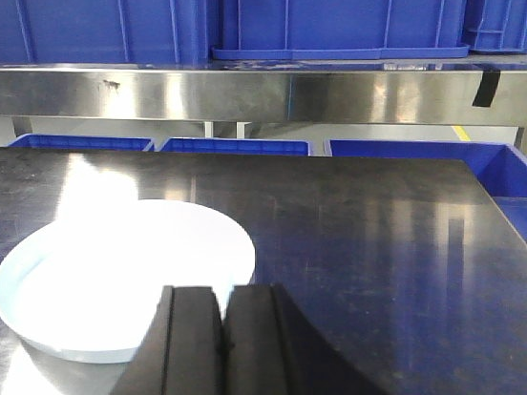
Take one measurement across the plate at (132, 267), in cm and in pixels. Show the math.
Actual size ≈ 18.3 cm
Opposite edges: (16, 332), (226, 216)
Size in the image = √((226 - 16)² + (332 - 216)²) = 240 px
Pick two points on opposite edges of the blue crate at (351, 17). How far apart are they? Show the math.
Actual size ≈ 32.5 cm
Opposite edges: (223, 17), (463, 17)
Size in the image = 463 - 223 = 240 px
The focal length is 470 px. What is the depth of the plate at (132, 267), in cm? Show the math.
Distance from the camera = focal length × actual size / size in the image = 470 × 18.3 / 240 = 35.8 cm
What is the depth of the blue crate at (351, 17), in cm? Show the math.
Distance from the camera = focal length × actual size / size in the image = 470 × 32.5 / 240 = 63.6 cm
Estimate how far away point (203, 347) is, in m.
0.09
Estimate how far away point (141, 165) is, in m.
0.57
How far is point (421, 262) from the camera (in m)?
0.37
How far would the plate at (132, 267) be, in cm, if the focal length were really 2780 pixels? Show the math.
Distance from the camera = focal length × actual size / size in the image = 2780 × 18.3 / 240 = 212.0 cm
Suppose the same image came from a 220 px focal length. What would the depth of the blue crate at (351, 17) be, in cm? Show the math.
Distance from the camera = focal length × actual size / size in the image = 220 × 32.5 / 240 = 29.8 cm
